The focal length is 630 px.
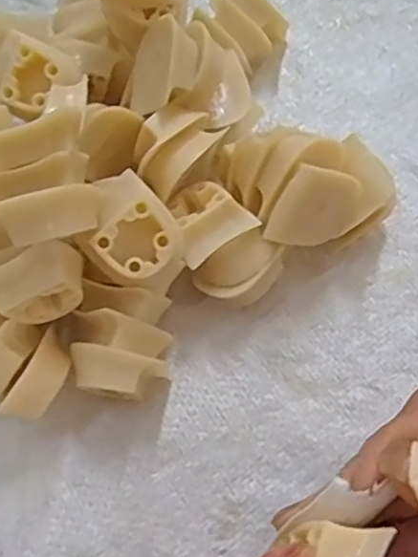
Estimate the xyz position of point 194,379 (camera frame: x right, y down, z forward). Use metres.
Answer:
(-0.007, 0.049, 0.305)

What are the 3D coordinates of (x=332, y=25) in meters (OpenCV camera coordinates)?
(0.077, -0.159, 0.388)

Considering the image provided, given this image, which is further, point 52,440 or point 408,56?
point 408,56

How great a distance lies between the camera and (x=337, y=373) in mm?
306

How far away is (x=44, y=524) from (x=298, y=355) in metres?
0.139

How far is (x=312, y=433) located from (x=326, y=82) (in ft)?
0.666

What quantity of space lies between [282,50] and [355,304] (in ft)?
0.547

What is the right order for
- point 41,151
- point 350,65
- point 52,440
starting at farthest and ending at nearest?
1. point 350,65
2. point 52,440
3. point 41,151

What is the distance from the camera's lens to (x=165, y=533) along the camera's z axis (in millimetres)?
278

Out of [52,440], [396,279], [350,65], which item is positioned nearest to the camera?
[52,440]

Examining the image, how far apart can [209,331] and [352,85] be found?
172mm

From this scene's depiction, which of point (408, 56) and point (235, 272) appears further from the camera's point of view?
point (408, 56)

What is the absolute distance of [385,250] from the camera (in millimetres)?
329

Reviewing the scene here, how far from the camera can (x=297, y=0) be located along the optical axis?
0.396 meters

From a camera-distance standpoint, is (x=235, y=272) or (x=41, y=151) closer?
(x=41, y=151)

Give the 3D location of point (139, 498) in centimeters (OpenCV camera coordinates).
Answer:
(-3.1, 9.8, 28.3)

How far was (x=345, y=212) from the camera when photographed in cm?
29.2

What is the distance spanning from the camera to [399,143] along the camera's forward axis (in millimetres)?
354

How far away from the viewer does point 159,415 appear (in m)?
0.297

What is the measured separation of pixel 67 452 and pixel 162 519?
53 millimetres

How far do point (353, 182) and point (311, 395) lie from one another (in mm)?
102

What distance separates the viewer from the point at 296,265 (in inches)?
12.90

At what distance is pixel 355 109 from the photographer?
362mm
